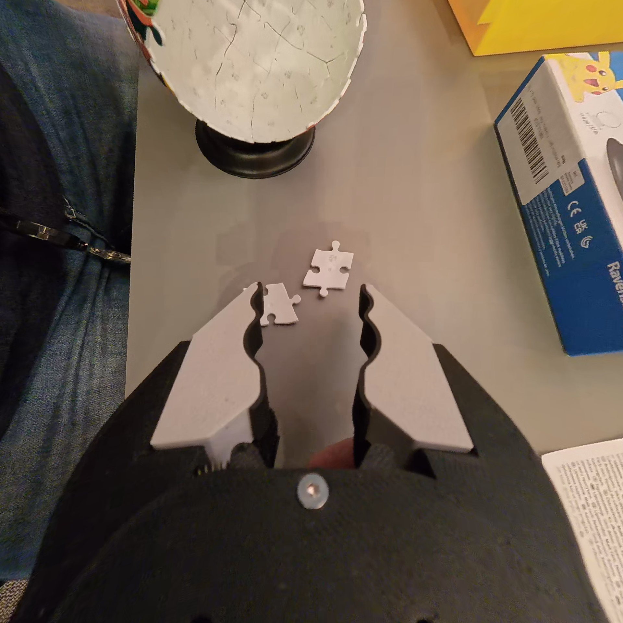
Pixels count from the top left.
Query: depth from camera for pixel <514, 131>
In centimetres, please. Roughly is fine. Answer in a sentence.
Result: Pixel <514, 131> sits about 20 cm away.
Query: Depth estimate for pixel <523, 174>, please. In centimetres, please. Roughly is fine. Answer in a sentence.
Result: The camera is 19 cm from pixel <523, 174>.
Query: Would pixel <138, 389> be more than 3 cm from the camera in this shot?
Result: Yes.
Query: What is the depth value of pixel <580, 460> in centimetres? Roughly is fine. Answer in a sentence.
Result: I'd say 15 cm.
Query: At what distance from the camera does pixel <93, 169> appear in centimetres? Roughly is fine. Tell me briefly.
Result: Maybe 23 cm.
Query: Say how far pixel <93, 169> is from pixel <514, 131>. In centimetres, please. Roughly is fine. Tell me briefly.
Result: approx 35 cm
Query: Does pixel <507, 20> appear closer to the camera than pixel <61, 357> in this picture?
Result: No.
